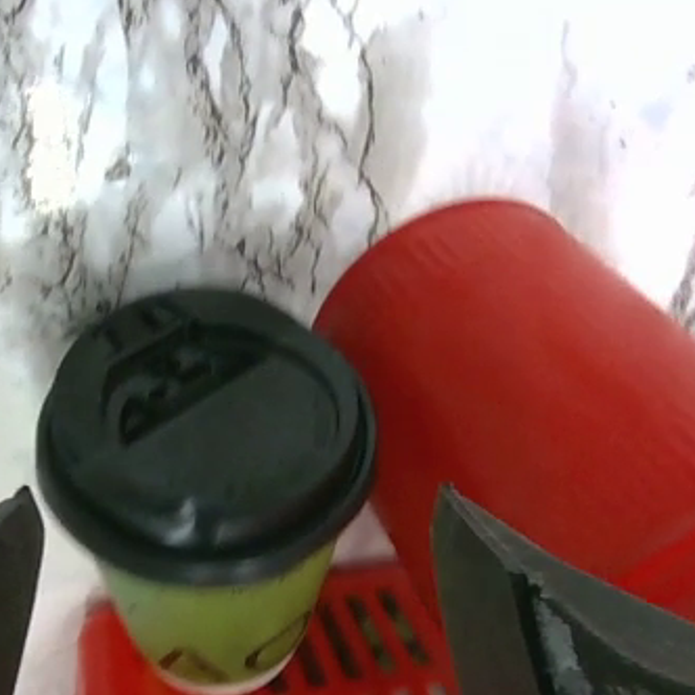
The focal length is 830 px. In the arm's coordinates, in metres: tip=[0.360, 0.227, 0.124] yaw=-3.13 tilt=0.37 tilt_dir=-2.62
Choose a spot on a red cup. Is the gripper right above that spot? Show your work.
Red cup: pixel (576, 402)
Spot straight below the gripper: (116, 241)
Offset right in the picture: about 0.092 m
Offset up in the picture: about -0.015 m
Picture right, in the arm's axes = (cos(yaw), sin(yaw)) = (cos(-3.13), sin(-3.13)) = (-1.000, -0.012)
Picture up, in the arm's axes = (-sin(yaw), cos(yaw)) = (0.012, -1.000)
Move = offset right * picture right + offset up * picture up = 0.092 * (-1.000, -0.012) + (-0.015) * (0.012, -1.000) = (-0.092, 0.014) m
Goal = tip + move = (0.360, 0.227) + (-0.092, 0.014) = (0.268, 0.241) m
Length of the move = sqrt((-0.092)^2 + 0.014^2) = 0.093 m
Lined up (within 0.02 m)? 0.093 >= 0.02, so no
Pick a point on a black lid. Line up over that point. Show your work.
Black lid: pixel (206, 434)
Spot straight below the gripper: (116, 241)
Offset right in the picture: about 0.009 m
Offset up in the picture: about -0.025 m
Picture right, in the arm's axes = (cos(yaw), sin(yaw)) = (cos(-3.13), sin(-3.13)) = (-1.000, -0.012)
Picture up, in the arm's axes = (-sin(yaw), cos(yaw)) = (0.012, -1.000)
Move = offset right * picture right + offset up * picture up = 0.009 * (-1.000, -0.012) + (-0.025) * (0.012, -1.000) = (-0.009, 0.025) m
Goal = tip + move = (0.360, 0.227) + (-0.009, 0.025) = (0.351, 0.252) m
Length of the move = sqrt((-0.009)^2 + 0.025^2) = 0.027 m
Lined up already (within 0.02 m)? 0.027 >= 0.02, so no
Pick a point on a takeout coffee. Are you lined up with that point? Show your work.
Takeout coffee: pixel (216, 612)
Spot straight below the gripper: (116, 241)
Offset right in the picture: about 0.002 m
Offset up in the picture: about -0.068 m
Picture right, in the arm's axes = (cos(yaw), sin(yaw)) = (cos(-3.13), sin(-3.13)) = (-1.000, -0.012)
Picture up, in the arm's axes = (-sin(yaw), cos(yaw)) = (0.012, -1.000)
Move = offset right * picture right + offset up * picture up = 0.002 * (-1.000, -0.012) + (-0.068) * (0.012, -1.000) = (-0.003, 0.068) m
Goal = tip + move = (0.360, 0.227) + (-0.003, 0.068) = (0.357, 0.295) m
Length of the move = sqrt((-0.003)^2 + 0.068^2) = 0.068 m
Lined up (within 0.02 m)? 0.068 >= 0.02, so no
